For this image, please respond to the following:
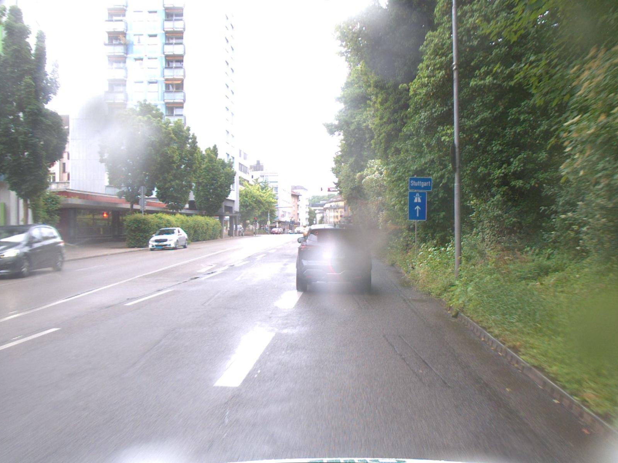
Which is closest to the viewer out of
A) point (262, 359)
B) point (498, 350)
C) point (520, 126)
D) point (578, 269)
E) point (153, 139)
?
point (262, 359)

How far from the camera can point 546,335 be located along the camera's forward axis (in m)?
6.97

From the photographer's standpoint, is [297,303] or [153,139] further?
[153,139]

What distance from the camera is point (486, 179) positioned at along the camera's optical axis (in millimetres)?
13288

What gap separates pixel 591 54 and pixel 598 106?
0.66 metres

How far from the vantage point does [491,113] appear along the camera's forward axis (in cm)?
1281

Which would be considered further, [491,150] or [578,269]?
[491,150]

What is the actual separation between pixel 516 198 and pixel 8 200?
24820 mm

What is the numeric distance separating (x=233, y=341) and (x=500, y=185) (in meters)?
8.23

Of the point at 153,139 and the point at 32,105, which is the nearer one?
the point at 32,105

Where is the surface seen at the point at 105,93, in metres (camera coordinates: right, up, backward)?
(-25.19, 16.34, -77.71)

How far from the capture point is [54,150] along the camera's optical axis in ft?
93.2

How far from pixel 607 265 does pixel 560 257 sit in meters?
2.98

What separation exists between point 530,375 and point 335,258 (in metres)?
7.61

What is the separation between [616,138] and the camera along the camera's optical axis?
769 cm

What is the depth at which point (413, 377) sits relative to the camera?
638 centimetres

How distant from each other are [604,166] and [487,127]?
5.26 meters

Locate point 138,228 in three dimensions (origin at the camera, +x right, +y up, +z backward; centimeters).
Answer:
(-1198, 17, -4410)

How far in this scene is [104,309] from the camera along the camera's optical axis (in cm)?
1158

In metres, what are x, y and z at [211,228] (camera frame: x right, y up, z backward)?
(-10.29, 0.24, -66.02)

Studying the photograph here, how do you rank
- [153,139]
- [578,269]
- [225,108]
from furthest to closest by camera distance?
1. [225,108]
2. [153,139]
3. [578,269]

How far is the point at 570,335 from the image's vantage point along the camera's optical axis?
22.9 ft

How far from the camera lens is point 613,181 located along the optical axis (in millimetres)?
7915
